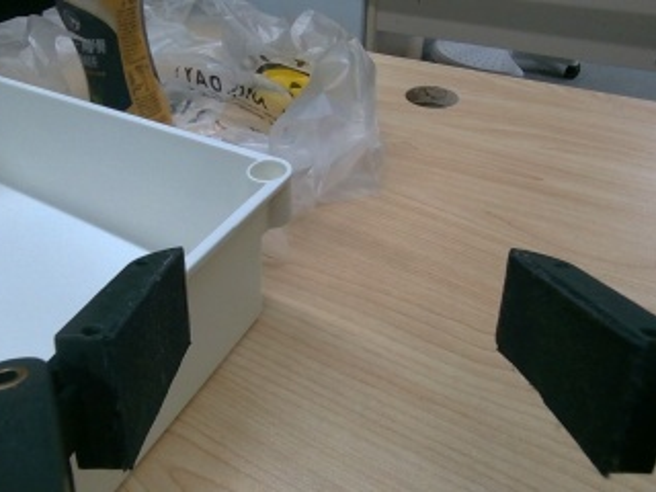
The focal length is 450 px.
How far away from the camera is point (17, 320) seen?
0.735 feet

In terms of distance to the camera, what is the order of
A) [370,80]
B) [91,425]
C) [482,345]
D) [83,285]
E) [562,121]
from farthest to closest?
1. [562,121]
2. [370,80]
3. [83,285]
4. [482,345]
5. [91,425]

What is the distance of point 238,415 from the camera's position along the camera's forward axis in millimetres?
191

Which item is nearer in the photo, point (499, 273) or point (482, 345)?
point (482, 345)

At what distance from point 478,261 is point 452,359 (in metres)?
0.07

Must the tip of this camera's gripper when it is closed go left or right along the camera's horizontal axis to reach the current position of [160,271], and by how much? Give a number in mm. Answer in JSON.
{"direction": "left", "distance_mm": 35}

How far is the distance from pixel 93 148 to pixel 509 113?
0.34 metres

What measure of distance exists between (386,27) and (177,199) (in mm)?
1437

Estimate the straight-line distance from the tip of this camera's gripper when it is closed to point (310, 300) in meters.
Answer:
0.13

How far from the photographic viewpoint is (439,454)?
0.598 feet

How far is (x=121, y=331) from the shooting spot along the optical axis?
0.217ft

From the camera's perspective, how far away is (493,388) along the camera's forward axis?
8.07 inches

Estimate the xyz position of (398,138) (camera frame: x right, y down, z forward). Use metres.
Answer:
(0.058, -0.089, 0.370)

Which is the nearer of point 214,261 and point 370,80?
point 214,261

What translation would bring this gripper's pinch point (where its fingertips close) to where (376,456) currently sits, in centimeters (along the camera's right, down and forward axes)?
(1.7, 7.7, 6.8)

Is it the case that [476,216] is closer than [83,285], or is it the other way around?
[83,285]

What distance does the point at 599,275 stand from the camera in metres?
0.26

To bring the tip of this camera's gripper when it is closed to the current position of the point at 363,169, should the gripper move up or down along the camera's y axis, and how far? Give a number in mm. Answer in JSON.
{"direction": "up", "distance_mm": 60}

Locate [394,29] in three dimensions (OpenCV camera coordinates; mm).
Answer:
(215, -703, 1456)

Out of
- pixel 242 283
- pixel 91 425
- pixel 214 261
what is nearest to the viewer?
pixel 91 425

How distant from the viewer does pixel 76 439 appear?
6.4cm

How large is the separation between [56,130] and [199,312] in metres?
0.17

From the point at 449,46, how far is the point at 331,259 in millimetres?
1896

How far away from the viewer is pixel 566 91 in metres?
0.44

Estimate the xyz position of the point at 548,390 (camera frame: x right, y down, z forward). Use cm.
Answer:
(4.2, 2.8, 8.7)

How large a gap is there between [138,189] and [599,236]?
0.912 ft

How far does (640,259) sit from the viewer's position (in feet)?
0.88
